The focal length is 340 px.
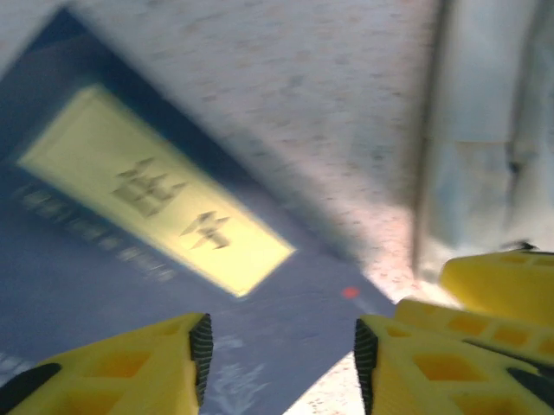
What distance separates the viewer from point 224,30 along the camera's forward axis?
0.14 meters

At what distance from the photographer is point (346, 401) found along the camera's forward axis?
23.0cm

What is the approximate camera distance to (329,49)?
0.516 feet

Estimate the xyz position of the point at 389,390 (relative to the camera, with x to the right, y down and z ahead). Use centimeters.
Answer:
(2.4, 4.0, 7.2)

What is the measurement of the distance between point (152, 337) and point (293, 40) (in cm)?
13.2

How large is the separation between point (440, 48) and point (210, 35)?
11.9 centimetres

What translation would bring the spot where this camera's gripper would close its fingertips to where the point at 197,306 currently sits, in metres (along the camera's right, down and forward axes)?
(-0.036, 0.009, 0.053)

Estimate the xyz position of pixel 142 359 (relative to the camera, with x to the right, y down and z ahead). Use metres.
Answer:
(-0.028, 0.031, 0.069)

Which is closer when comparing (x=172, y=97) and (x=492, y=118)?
(x=172, y=97)

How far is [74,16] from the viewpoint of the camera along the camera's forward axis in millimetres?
111

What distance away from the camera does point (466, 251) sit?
0.21 m

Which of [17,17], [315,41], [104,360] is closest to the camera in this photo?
[104,360]

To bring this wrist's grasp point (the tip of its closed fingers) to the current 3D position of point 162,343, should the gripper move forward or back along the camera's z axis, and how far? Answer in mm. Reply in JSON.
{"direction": "back", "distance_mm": 21}

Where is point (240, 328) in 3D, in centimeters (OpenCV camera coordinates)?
(-1.7, 5.8, 16.0)

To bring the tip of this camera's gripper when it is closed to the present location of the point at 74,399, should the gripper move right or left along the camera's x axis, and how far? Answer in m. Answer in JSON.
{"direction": "left", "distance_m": 0.037}

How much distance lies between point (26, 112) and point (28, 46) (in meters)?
0.02

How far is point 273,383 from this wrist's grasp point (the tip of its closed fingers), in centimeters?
10.9

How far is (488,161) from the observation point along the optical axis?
19.5 centimetres

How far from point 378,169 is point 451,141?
41mm

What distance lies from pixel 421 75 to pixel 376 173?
0.193ft

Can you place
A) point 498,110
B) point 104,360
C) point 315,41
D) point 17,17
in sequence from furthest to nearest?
1. point 498,110
2. point 315,41
3. point 17,17
4. point 104,360

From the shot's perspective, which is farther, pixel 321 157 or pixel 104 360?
pixel 321 157

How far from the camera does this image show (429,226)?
200 millimetres

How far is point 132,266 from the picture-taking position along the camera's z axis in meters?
0.13

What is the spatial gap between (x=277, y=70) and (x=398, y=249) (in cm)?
13.3

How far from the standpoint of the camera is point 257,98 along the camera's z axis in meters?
0.15

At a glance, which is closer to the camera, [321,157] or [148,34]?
[148,34]
